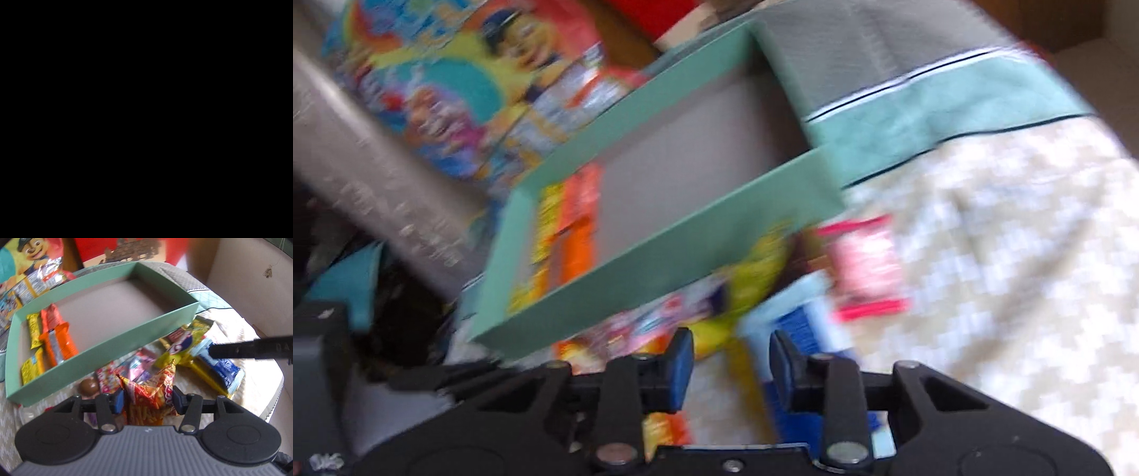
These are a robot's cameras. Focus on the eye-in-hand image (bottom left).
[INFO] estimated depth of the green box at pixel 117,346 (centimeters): 19.7
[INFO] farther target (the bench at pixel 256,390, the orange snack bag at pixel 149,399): bench
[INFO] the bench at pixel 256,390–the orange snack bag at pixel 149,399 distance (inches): 9.4
